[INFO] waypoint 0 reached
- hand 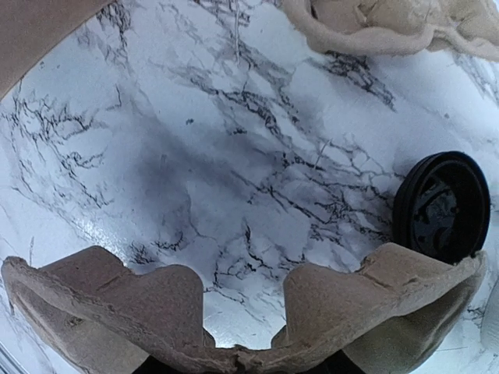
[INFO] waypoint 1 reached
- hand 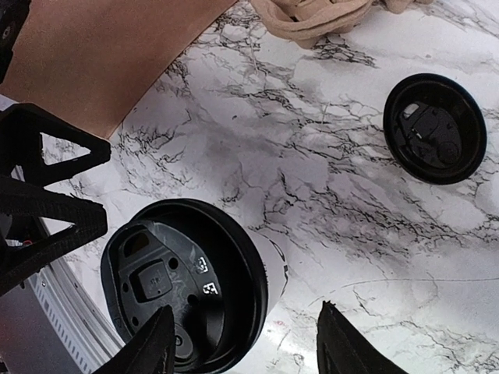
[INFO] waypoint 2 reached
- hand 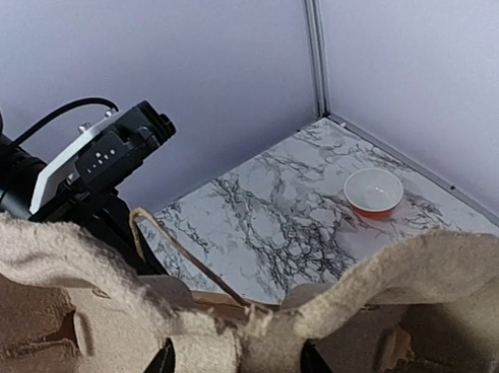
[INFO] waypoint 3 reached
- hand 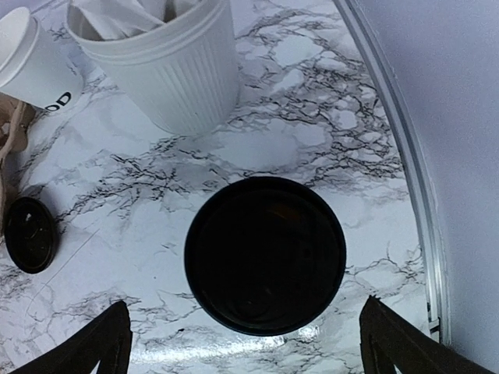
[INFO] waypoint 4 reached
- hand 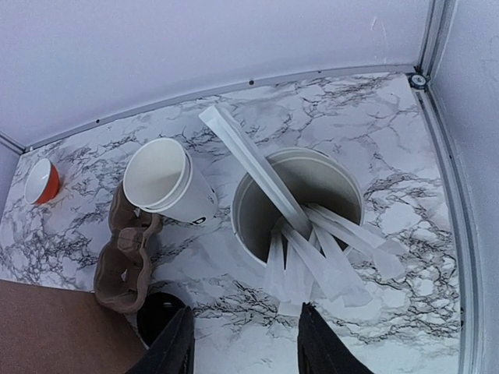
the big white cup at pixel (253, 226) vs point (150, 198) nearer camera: the big white cup at pixel (253, 226)
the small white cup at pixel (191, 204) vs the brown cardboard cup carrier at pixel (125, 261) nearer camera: the small white cup
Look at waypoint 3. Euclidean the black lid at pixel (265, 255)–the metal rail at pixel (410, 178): 20.9 cm
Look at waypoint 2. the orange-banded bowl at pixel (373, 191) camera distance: 68.2 cm
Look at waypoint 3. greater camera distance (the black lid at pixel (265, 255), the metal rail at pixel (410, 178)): the metal rail
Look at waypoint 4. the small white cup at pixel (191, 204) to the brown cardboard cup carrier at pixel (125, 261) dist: 17.3 cm
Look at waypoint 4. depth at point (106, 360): 25.0 cm
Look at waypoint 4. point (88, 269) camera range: 42.7 cm
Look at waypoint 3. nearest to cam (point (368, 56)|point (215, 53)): point (215, 53)
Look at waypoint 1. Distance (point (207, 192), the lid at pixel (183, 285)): 15.2 cm
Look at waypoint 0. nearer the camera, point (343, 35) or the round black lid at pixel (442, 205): point (343, 35)
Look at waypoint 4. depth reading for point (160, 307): 35.2 cm
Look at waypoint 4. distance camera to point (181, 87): 51.9 cm
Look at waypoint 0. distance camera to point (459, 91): 17.2 cm
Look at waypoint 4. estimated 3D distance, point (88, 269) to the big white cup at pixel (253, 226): 37.0 cm
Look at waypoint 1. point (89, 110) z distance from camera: 27.3 cm
